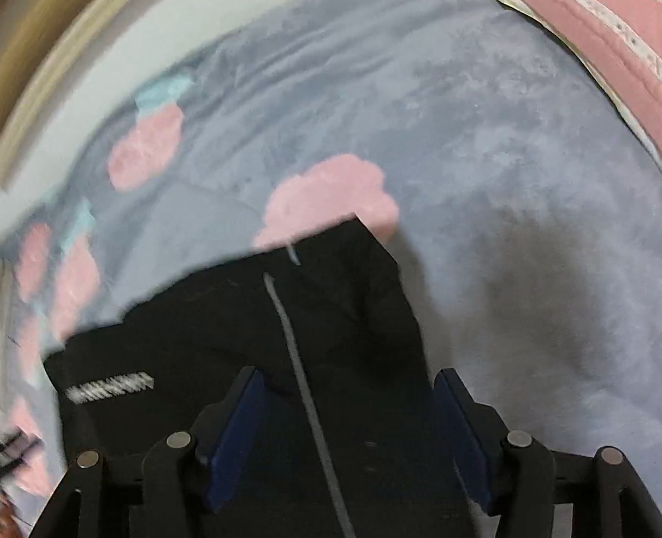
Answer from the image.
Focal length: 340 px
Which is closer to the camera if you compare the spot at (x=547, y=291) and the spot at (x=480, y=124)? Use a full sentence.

Between the spot at (x=547, y=291) and the spot at (x=480, y=124), the lens is nearest to the spot at (x=547, y=291).

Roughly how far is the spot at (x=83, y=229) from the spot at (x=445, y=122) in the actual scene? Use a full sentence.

The spot at (x=445, y=122) lies at a distance from the spot at (x=83, y=229) of about 0.719 metres.

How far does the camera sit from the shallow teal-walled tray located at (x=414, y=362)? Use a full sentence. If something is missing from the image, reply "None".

None

